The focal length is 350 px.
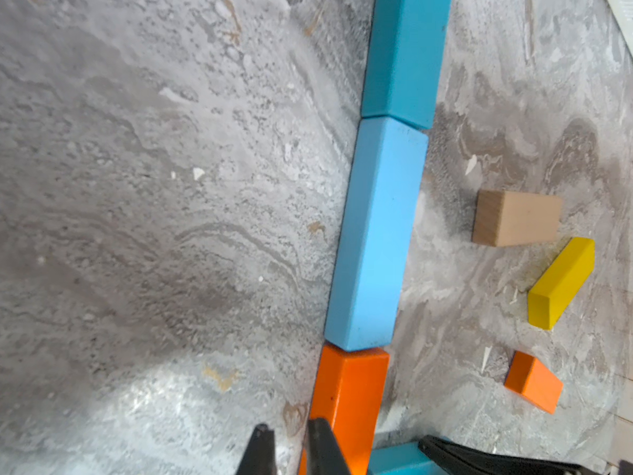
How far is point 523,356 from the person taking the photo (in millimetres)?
282

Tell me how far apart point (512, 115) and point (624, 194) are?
11.35 inches

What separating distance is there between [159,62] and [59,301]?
65mm

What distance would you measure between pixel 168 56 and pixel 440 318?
183mm

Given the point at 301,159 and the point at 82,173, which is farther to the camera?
the point at 301,159

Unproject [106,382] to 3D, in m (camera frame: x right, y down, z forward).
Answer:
(-0.060, 0.039, 0.097)

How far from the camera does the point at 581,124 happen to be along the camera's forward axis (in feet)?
0.971

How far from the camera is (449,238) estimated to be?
0.201m

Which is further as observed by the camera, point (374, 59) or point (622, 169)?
point (622, 169)

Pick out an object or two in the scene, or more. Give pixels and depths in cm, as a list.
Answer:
- tan block (517, 217): 21.5 cm
- yellow block (561, 283): 28.6 cm

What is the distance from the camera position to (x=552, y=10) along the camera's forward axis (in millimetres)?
233

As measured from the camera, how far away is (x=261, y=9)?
109 mm

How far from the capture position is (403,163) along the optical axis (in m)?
0.143

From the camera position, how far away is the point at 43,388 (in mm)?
87

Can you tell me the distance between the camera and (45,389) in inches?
3.46

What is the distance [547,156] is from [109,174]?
0.283 metres

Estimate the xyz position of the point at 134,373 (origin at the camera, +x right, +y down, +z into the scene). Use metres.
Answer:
(-0.055, 0.038, 0.102)
